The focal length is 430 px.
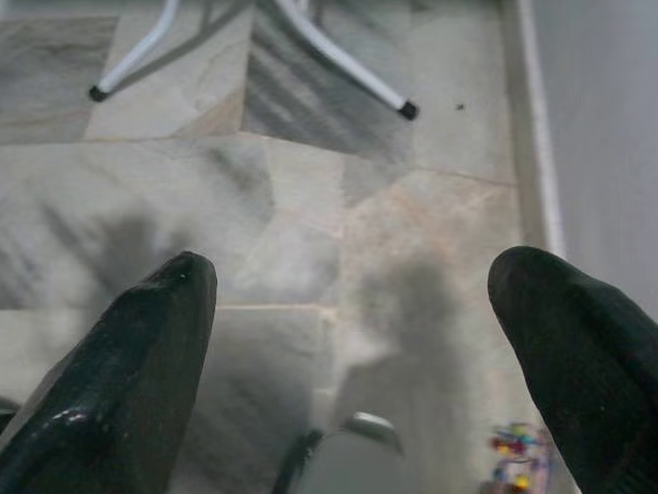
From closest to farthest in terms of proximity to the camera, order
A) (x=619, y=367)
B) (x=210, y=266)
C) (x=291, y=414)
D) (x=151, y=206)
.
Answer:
(x=619, y=367) → (x=210, y=266) → (x=291, y=414) → (x=151, y=206)

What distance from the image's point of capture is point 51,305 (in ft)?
2.389

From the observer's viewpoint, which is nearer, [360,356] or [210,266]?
[210,266]

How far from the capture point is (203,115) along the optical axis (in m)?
0.832

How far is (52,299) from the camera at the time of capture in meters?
0.732

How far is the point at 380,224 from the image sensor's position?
2.433 ft

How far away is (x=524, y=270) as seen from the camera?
0.089m

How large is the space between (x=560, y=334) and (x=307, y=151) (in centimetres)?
74.8

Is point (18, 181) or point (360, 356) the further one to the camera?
point (18, 181)

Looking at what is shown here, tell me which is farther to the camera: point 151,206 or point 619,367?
point 151,206

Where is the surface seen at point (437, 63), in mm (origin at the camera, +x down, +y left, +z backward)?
(-364, -213, -843)

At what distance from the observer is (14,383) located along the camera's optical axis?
681mm

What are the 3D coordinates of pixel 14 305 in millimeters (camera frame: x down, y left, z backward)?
(99, 537, -733)

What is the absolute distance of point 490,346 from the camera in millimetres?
673

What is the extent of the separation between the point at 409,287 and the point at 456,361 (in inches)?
5.23

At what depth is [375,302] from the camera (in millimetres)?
696

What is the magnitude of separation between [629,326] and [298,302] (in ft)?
2.118

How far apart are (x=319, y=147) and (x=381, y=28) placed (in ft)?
0.995

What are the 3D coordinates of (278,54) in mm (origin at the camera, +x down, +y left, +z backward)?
(-392, 103, -867)

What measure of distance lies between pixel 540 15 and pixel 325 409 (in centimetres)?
72.6

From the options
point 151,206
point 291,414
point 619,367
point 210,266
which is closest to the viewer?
point 619,367

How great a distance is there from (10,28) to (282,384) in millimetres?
972

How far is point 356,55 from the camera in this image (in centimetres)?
85.6
